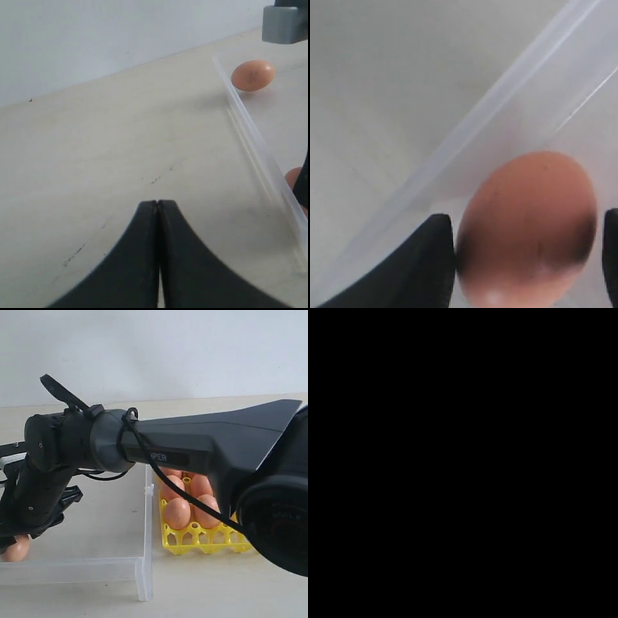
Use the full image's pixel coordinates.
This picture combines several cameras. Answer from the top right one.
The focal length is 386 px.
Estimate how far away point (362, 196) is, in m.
0.193
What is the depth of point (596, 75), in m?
0.158
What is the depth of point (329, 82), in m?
0.202
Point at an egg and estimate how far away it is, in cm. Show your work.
Pixel: (527, 234)
Opposite edges: (472, 198), (580, 270)
Size in the image = √((580 - 472)² + (270 - 198)²) = 130 px
True size ≈ 4.1 cm
Depth = focal length × true size / size in the image = 386 × 4.1 / 130 = 12.2 cm
